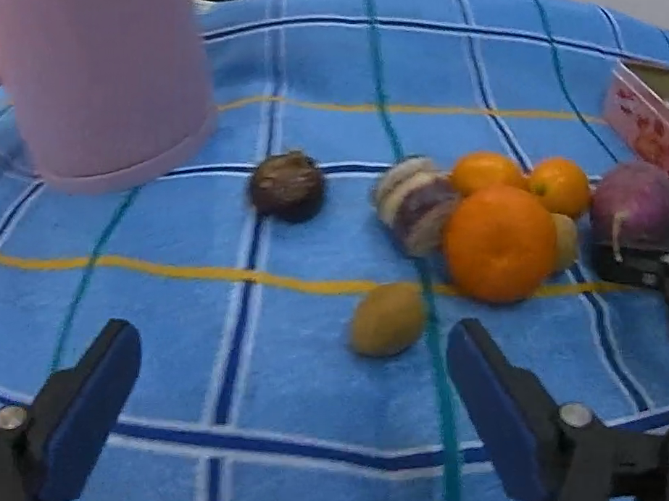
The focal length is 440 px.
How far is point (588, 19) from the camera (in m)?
0.31
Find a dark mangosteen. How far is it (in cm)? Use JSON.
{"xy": [288, 187], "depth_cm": 21.3}
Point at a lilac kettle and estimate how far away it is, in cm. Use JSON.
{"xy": [72, 0], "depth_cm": 18.5}
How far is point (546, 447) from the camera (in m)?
0.06
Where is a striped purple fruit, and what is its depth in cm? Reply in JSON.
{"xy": [412, 203], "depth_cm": 18.4}
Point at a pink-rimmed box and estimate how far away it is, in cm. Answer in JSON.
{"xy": [667, 135], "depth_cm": 21.0}
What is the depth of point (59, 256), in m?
0.20
